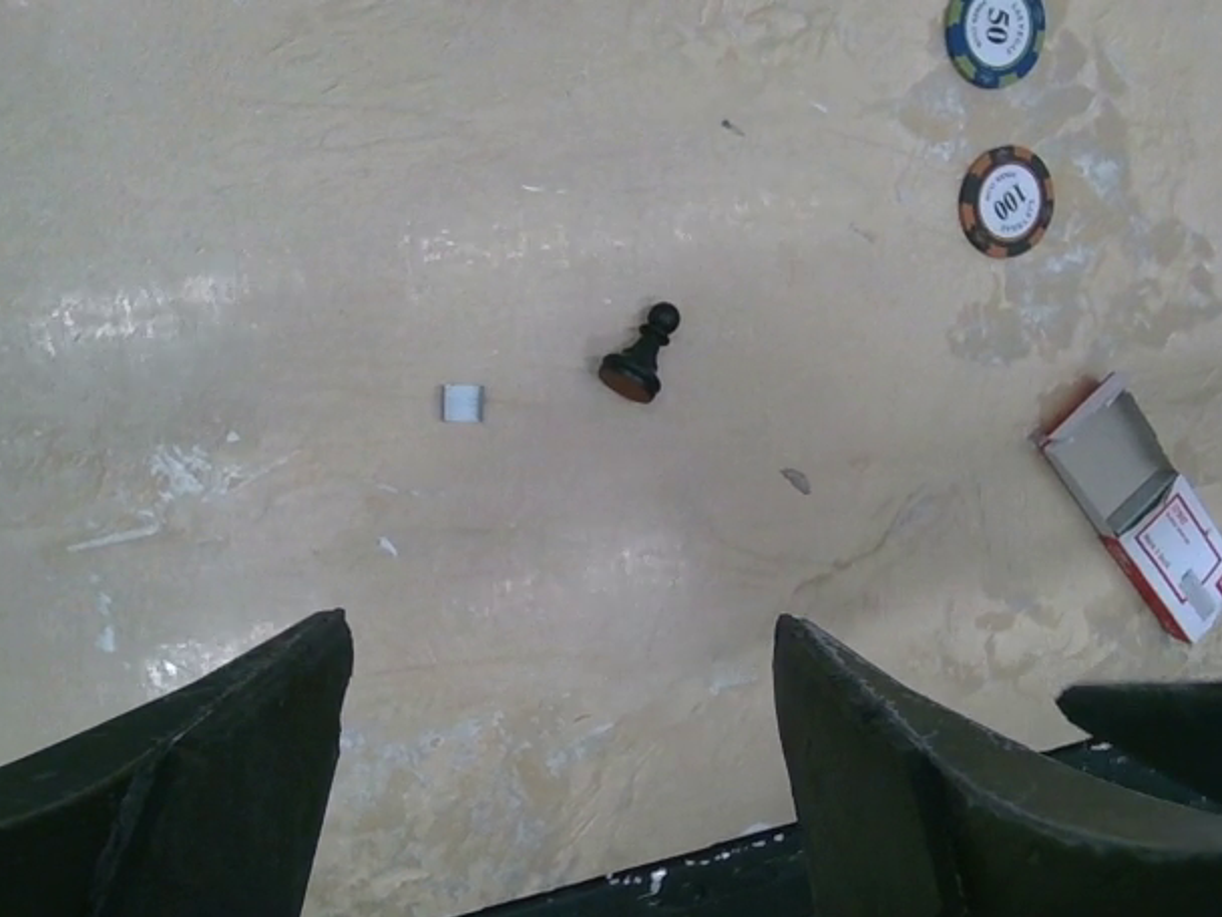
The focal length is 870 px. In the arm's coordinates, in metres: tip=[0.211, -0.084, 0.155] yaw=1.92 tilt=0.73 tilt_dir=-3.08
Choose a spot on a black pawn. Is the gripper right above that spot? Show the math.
Black pawn: at (628, 367)
Going straight down, the gripper lands at: (472, 499)
Error right in the picture ≈ 0.048 m
Error up in the picture ≈ 0.044 m
Picture right, in the arm's axes = (cos(yaw), sin(yaw)) = (cos(1.92), sin(1.92)) = (-0.342, 0.940)
Picture up, in the arm's axes = (-sin(yaw), cos(yaw)) = (-0.940, -0.342)
Move = error right × picture right + error up × picture up = 0.048 × (-0.342, 0.940) + 0.044 × (-0.940, -0.342) = (-0.058, 0.030) m
New position = tip + move = (0.211, -0.084) + (-0.058, 0.030) = (0.153, -0.054) m
Length of the move = √((-0.058)² + 0.030²) = 0.065 m
Lined up (within 0.02 m)? 0.065 ≥ 0.02, so no
